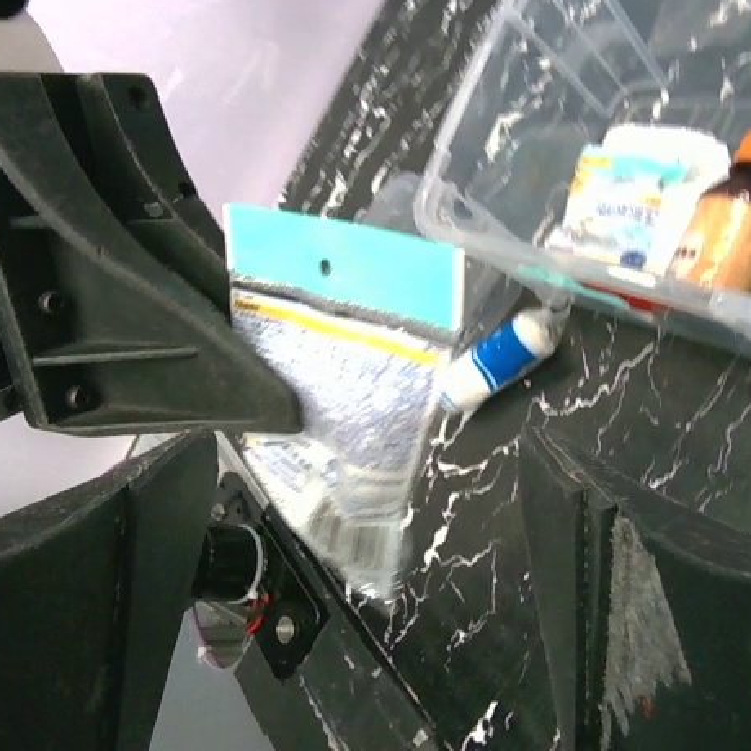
Measured sideways from the fingers, the position of the box near (x=506, y=66) is 0.072 m to the right.
The distance separating the packet near (x=343, y=376) from the fingertips is 0.022 m.
The box near (x=506, y=66) appears at a camera distance of 0.356 m.
